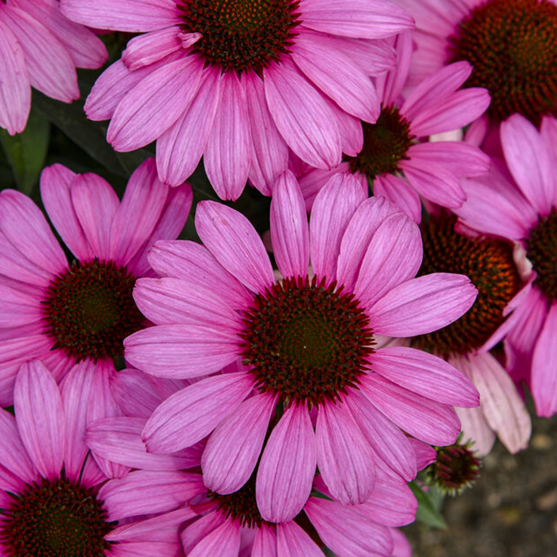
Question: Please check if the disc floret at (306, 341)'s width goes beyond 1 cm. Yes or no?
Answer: Yes.

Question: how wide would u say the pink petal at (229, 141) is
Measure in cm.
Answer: 1.0 cm.

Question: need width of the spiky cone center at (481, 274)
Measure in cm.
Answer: 3.9 cm.

